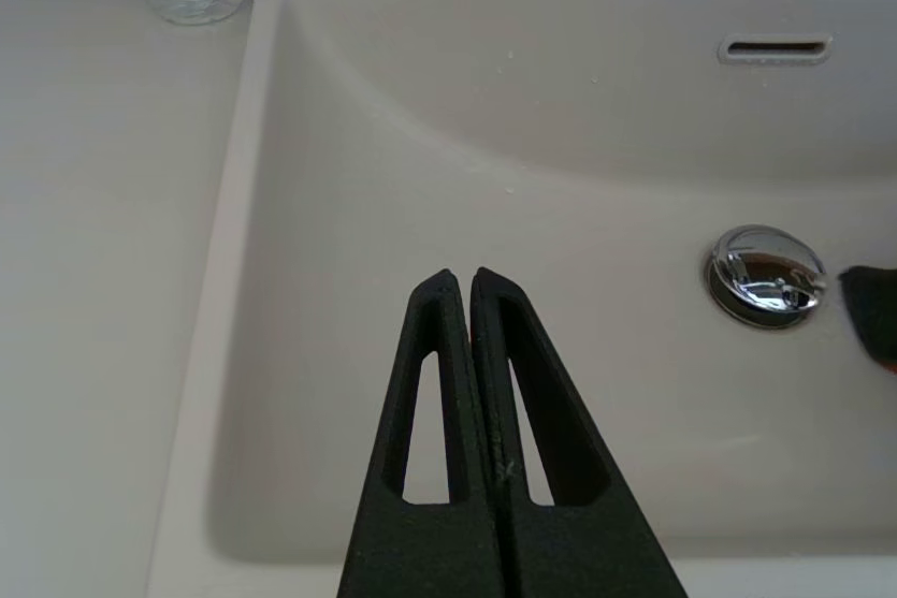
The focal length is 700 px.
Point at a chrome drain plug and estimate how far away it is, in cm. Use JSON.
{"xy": [765, 276], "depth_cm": 43.5}
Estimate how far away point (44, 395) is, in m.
0.34
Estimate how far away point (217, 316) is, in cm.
26.7
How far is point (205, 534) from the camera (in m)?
0.22
